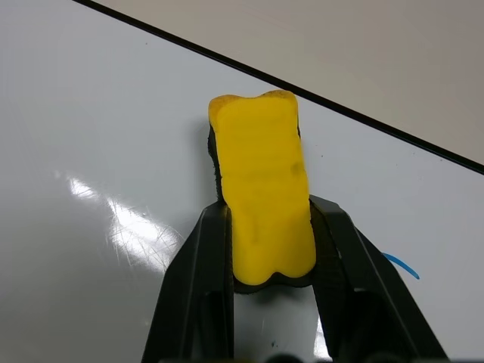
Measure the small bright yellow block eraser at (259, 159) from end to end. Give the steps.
Actual size ≈ 5.9 cm
Edges: (251, 98), (275, 271)
Size in the image = √((275 − 251)² + (271 − 98)²) = 175 px
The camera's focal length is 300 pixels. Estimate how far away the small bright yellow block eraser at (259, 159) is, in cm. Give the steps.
Depth = focal length × actual size ÷ size in the image = 300 × 5.9 ÷ 175 = 10.1 cm
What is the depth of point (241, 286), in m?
0.09
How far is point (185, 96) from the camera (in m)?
0.13
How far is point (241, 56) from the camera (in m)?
0.14
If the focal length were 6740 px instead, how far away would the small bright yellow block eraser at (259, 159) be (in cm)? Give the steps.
Depth = focal length × actual size ÷ size in the image = 6740 × 5.9 ÷ 175 = 227.2 cm
